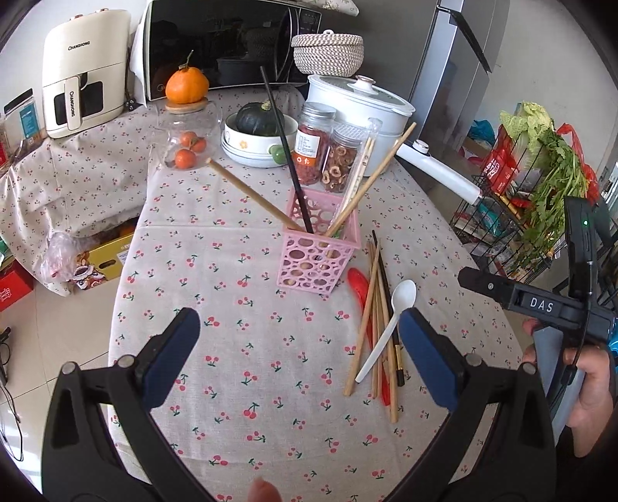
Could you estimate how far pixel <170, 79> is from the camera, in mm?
That's 301 mm.
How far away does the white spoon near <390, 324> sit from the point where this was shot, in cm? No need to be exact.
26 cm or so.
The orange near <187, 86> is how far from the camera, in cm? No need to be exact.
Estimated at 31 cm.
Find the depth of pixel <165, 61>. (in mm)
About 320 mm from the camera.
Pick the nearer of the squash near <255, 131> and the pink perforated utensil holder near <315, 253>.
the pink perforated utensil holder
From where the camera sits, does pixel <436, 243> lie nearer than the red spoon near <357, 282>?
no
